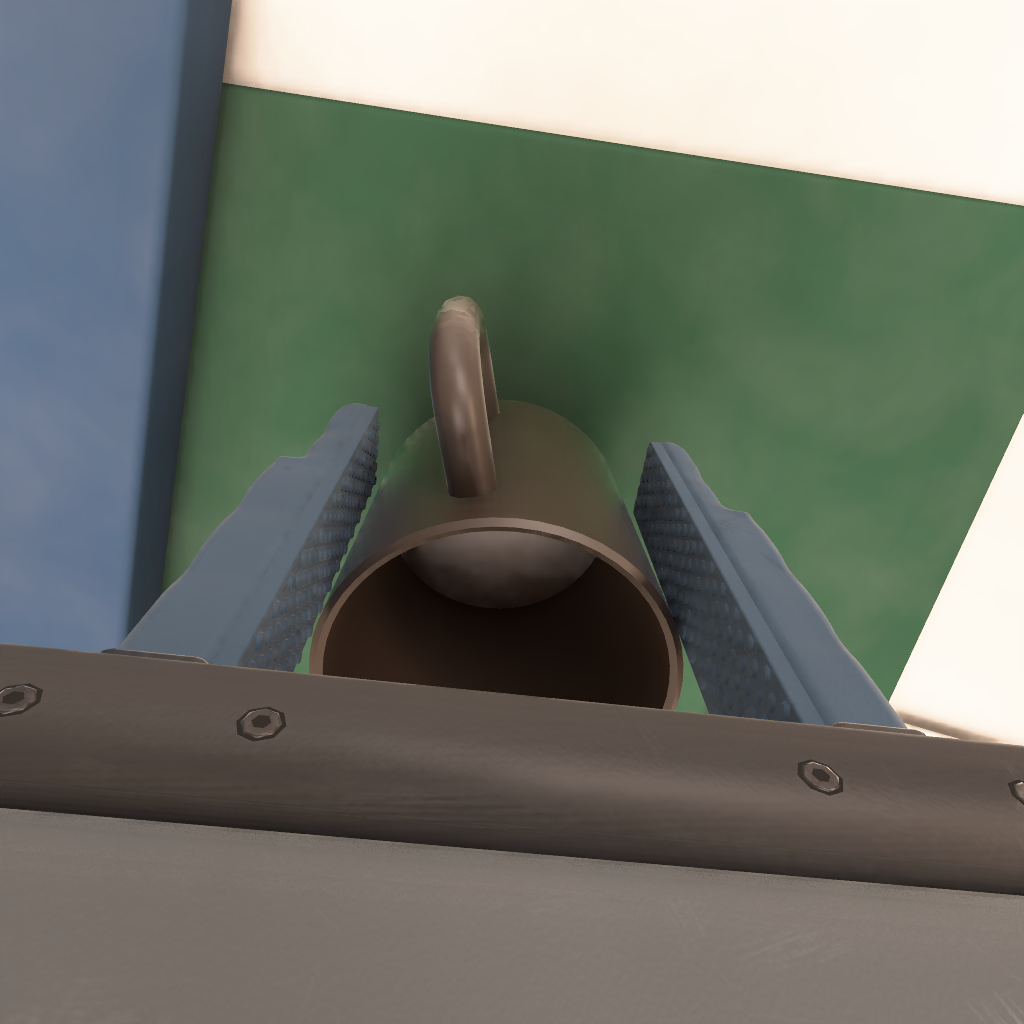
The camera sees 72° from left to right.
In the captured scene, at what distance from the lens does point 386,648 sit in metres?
0.202

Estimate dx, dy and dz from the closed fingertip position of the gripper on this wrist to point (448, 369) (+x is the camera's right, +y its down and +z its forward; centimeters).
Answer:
(-1.2, -1.4, -6.7)

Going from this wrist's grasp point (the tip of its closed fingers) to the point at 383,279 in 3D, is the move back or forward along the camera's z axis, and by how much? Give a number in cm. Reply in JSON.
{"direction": "forward", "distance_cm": 2.6}

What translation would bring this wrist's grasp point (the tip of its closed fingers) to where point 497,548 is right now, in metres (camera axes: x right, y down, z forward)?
(-0.005, 0.028, 0.032)

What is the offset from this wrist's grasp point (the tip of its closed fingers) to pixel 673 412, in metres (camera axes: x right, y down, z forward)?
(0.060, -0.021, 0.047)

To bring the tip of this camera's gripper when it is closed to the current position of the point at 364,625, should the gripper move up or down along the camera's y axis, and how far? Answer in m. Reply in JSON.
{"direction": "down", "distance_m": 0.047}

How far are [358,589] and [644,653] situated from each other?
0.257ft

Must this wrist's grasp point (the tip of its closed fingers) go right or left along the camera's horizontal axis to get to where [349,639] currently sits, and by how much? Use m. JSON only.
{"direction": "left", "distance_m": 0.041}

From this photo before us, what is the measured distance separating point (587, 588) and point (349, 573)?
10.9cm

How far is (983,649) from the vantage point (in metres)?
0.310

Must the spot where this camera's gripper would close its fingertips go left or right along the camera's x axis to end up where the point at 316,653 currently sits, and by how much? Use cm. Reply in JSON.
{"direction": "left", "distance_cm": 4.2}

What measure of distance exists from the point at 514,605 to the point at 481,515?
0.115 m

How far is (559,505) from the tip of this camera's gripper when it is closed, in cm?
6.0

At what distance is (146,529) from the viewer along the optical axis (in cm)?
24.6

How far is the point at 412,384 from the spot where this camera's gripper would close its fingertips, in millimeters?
62

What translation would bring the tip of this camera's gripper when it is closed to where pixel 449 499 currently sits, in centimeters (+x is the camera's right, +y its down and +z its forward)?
(-1.3, 1.2, -5.8)

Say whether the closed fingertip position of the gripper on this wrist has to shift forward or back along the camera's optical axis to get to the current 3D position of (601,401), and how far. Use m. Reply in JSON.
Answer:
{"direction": "forward", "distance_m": 0.045}

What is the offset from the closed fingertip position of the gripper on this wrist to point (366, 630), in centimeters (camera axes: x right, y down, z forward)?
(-4.0, 4.8, -1.4)

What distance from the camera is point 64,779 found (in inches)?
2.41

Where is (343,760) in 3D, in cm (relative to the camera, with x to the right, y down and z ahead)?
(-1.6, 2.4, 6.7)
